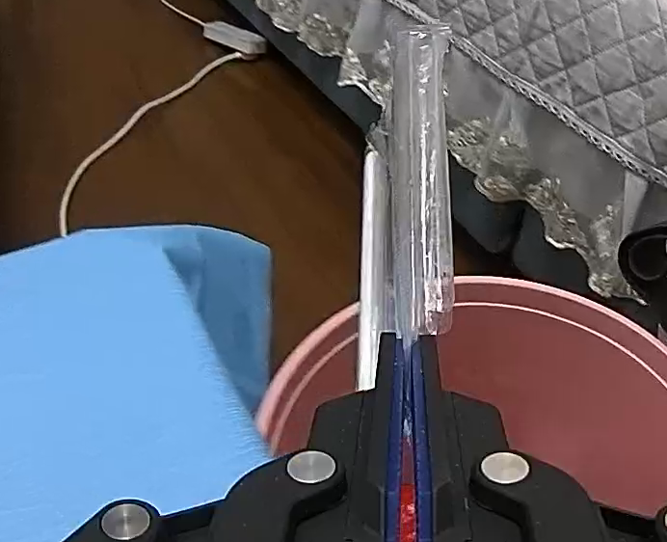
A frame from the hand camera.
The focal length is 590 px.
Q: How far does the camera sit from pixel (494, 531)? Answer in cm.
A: about 7.3 cm
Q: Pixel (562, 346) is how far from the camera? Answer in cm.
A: about 34.0 cm
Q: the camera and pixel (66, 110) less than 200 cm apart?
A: yes
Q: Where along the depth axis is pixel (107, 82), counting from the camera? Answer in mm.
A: about 1024 mm
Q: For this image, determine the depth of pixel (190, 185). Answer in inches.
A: about 32.4 in
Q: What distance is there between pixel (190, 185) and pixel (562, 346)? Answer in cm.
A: about 61.4 cm
